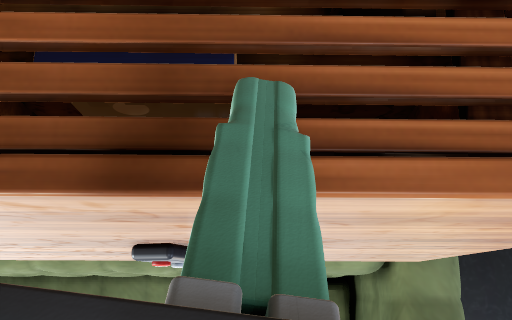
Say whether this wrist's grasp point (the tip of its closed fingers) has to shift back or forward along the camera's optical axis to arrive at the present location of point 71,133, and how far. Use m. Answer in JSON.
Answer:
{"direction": "forward", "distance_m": 0.049}

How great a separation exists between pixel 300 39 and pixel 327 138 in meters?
0.06

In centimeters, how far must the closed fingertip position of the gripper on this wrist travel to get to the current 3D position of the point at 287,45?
7.7

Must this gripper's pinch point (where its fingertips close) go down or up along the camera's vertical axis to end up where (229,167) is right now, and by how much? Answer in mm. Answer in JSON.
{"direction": "down", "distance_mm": 24}

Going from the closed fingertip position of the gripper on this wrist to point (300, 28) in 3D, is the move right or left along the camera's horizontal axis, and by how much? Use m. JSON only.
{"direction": "right", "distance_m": 0.021}

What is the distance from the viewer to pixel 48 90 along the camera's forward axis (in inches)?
8.73

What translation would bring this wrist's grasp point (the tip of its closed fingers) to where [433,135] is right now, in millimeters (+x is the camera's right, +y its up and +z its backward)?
(84, -10, -52)

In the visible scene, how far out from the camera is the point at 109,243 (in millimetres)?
422

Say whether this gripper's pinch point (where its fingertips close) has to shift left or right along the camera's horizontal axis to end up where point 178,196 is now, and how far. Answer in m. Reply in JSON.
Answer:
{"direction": "left", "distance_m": 0.038}

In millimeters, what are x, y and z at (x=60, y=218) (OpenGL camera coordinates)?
(-117, -35, -267)

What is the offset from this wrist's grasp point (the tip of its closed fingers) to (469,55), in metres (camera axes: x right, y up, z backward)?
(0.113, 0.034, -0.075)

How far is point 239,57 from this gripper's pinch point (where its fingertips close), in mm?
375

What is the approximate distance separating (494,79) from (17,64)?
242mm

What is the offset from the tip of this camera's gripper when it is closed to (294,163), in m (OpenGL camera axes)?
(0.007, -0.023, 0.051)

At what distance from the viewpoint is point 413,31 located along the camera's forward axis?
234 millimetres

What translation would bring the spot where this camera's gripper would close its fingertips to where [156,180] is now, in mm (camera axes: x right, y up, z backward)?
(-48, -32, -34)

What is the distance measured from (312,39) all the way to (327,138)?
0.179ft

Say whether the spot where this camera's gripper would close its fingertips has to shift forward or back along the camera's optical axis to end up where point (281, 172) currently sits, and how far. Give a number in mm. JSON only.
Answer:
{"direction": "back", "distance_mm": 55}

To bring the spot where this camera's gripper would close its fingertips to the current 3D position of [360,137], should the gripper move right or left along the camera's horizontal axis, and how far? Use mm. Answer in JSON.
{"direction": "right", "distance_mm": 48}

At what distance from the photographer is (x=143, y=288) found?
5.858 ft
